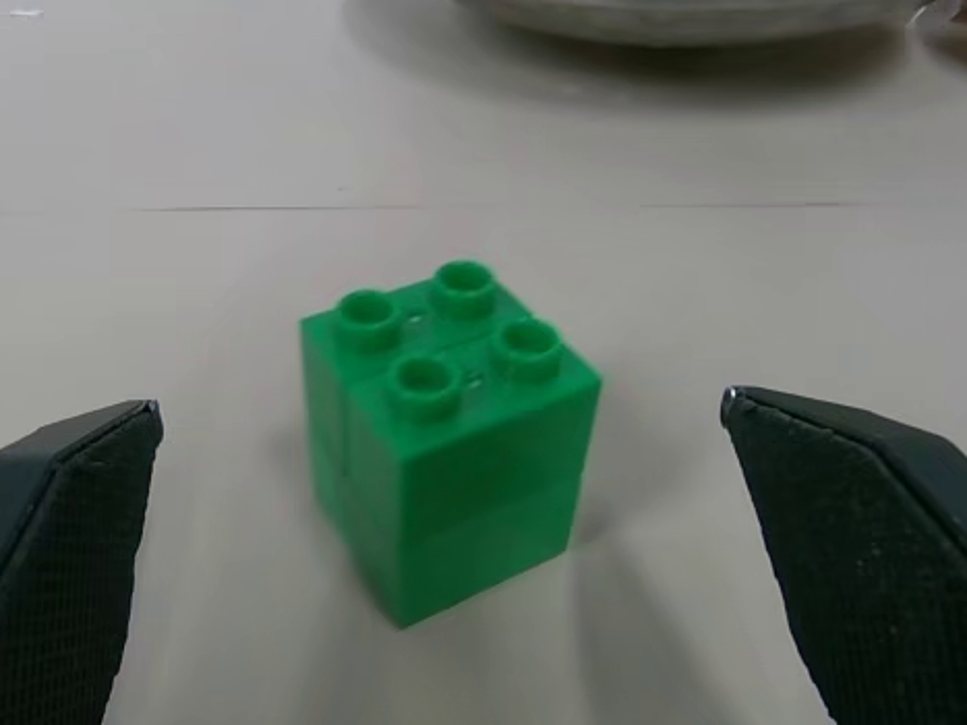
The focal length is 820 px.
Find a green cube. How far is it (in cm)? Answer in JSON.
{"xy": [446, 427], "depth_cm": 10.8}
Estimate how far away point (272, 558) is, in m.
0.137
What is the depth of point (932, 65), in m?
0.289
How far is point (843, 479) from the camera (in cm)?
7.7
